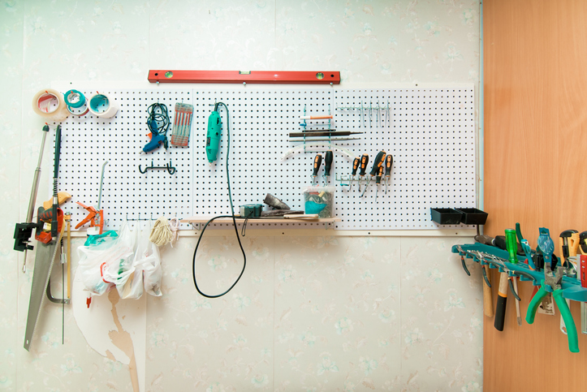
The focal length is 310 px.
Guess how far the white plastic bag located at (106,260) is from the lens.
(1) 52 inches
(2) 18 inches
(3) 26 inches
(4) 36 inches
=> (4) 36 inches
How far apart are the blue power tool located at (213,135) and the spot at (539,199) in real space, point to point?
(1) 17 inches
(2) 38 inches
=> (2) 38 inches
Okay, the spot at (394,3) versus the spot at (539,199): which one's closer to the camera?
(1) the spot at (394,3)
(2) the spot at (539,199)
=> (2) the spot at (539,199)
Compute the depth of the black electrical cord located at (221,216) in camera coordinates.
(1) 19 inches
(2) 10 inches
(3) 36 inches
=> (3) 36 inches
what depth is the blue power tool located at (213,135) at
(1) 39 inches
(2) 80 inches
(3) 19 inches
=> (1) 39 inches
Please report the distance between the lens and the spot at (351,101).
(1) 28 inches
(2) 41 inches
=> (2) 41 inches
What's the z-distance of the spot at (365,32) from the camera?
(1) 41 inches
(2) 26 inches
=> (1) 41 inches
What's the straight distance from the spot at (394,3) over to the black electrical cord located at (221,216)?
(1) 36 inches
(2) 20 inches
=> (1) 36 inches
